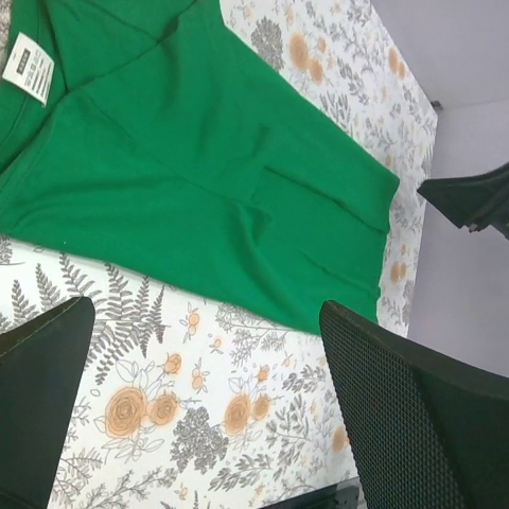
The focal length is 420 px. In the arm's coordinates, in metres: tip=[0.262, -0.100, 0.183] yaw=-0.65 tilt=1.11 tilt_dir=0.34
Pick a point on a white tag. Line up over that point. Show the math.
White tag: pixel (30, 66)
Spot straight below the gripper: (10, 280)
Offset right in the picture ≈ 0.010 m
Offset up in the picture ≈ 0.134 m
Picture right, in the arm's axes = (cos(yaw), sin(yaw)) = (cos(-0.65), sin(-0.65)) = (0.796, -0.605)
Picture up, in the arm's axes = (-sin(yaw), cos(yaw)) = (0.605, 0.796)
Move = offset right * picture right + offset up * picture up = 0.010 * (0.796, -0.605) + 0.134 * (0.605, 0.796) = (0.089, 0.101) m
Target = tip + move = (0.262, -0.100) + (0.089, 0.101) = (0.351, 0.001) m
Length of the move = sqrt(0.089^2 + 0.101^2) = 0.135 m
Lined up already (within 0.02 m)? 0.135 >= 0.02, so no
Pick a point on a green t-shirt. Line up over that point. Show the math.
Green t-shirt: pixel (171, 161)
Spot straight below the gripper: (10, 280)
Offset right in the picture ≈ 0.124 m
Offset up in the picture ≈ 0.091 m
Picture right, in the arm's axes = (cos(yaw), sin(yaw)) = (cos(-0.65), sin(-0.65)) = (0.796, -0.605)
Picture up, in the arm's axes = (-sin(yaw), cos(yaw)) = (0.605, 0.796)
Move = offset right * picture right + offset up * picture up = 0.124 * (0.796, -0.605) + 0.091 * (0.605, 0.796) = (0.154, -0.003) m
Target = tip + move = (0.262, -0.100) + (0.154, -0.003) = (0.416, -0.103) m
Length of the move = sqrt(0.154^2 + (-0.003)^2) = 0.154 m
Lined up already (within 0.02 m)? 0.154 >= 0.02, so no
